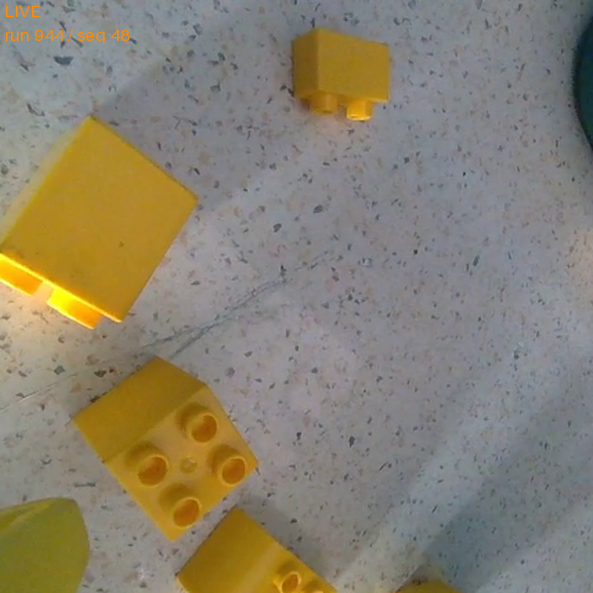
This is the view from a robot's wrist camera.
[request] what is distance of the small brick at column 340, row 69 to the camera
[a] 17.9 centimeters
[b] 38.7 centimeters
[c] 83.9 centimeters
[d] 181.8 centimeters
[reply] [a] 17.9 centimeters
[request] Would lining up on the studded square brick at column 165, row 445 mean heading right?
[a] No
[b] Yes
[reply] [a] No
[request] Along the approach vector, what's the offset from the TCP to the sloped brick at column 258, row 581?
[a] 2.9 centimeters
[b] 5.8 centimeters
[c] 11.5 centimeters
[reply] [b] 5.8 centimeters
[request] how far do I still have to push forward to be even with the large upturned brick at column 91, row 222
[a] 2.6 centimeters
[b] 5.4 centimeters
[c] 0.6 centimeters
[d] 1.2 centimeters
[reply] [b] 5.4 centimeters
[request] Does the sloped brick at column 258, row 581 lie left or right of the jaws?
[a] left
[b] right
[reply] [a] left
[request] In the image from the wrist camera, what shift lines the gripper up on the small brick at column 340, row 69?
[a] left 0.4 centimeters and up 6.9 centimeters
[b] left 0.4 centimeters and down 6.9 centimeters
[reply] [a] left 0.4 centimeters and up 6.9 centimeters
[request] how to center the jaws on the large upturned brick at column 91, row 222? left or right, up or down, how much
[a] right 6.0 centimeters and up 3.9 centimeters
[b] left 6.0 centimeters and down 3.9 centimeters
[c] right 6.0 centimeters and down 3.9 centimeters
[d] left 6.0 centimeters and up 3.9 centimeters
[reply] [d] left 6.0 centimeters and up 3.9 centimeters
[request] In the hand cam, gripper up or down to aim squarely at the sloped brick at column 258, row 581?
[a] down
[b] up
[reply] [a] down
